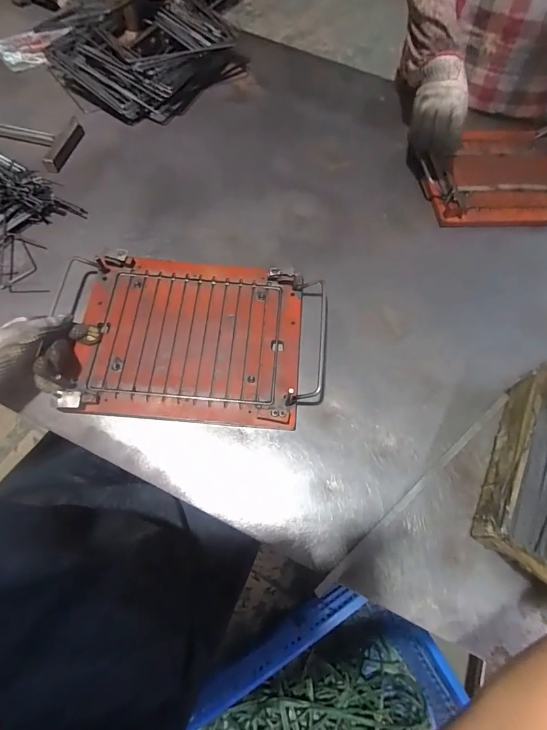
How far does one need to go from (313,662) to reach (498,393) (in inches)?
31.56

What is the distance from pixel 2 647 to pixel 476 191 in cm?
83.4

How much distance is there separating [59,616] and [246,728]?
0.885 m

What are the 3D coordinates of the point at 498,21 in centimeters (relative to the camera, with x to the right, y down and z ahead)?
(39.8, -60.8, 68.3)

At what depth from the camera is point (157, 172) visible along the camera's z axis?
67.8cm

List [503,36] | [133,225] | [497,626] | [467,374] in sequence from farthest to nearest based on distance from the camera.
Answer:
[503,36] → [133,225] → [467,374] → [497,626]

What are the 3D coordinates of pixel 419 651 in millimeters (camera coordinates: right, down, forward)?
(315, 620, 834)

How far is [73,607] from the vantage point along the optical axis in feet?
0.853

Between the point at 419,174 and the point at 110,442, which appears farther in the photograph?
the point at 419,174

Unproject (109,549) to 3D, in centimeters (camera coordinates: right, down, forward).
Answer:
(-15.3, 17.2, 36.0)

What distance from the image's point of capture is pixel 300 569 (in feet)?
3.469

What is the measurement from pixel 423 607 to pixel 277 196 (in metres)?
0.633

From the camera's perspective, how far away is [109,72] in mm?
712

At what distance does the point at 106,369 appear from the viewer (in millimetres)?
514

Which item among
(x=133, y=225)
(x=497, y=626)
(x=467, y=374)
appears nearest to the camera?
(x=497, y=626)

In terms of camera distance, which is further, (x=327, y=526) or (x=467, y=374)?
(x=467, y=374)

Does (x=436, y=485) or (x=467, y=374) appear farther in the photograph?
(x=467, y=374)

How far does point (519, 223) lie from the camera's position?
2.217 ft

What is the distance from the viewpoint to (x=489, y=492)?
1.518 feet

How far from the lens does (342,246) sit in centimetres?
63.1

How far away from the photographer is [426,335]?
1.877ft

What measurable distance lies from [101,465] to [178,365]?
0.760ft

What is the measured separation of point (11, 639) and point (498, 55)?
105.5 cm
